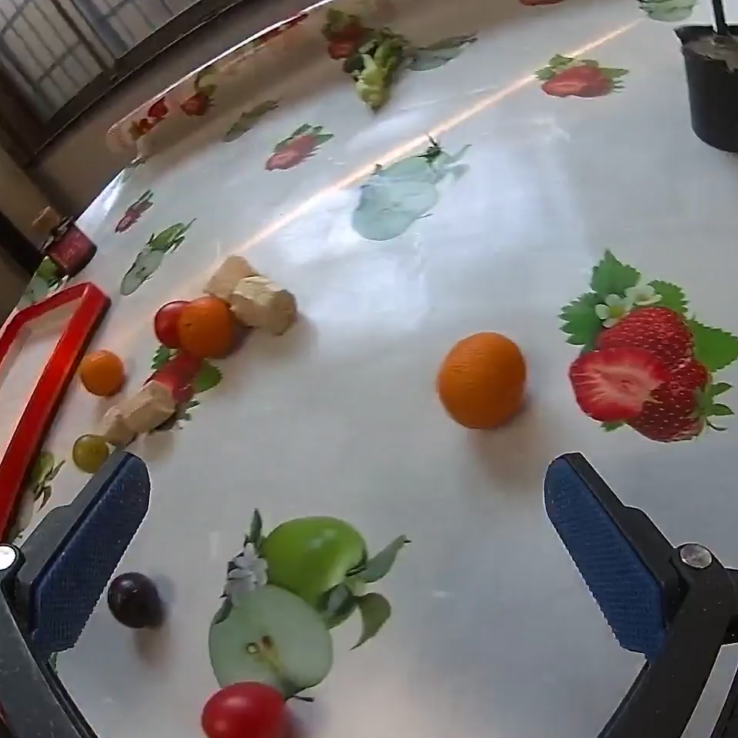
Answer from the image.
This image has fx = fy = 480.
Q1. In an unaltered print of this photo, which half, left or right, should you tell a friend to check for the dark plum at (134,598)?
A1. Left.

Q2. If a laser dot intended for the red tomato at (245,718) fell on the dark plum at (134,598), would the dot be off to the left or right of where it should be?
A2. Left.

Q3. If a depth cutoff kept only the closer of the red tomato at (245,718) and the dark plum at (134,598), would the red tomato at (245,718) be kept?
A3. Yes.

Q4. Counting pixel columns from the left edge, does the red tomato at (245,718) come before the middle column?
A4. Yes.

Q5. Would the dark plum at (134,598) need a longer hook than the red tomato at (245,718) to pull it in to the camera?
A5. Yes.

